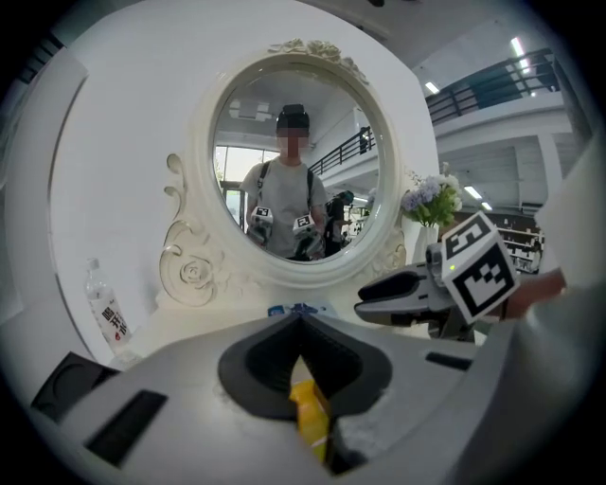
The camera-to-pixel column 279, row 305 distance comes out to 31.1 centimeters.
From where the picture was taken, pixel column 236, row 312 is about 27.5 centimeters away.
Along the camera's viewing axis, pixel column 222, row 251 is 25.4 centimeters out.
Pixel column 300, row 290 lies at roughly 32.2 centimeters from the camera.
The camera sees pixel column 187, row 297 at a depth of 23.6 centimeters.
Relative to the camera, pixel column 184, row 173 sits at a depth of 20.0 centimeters.
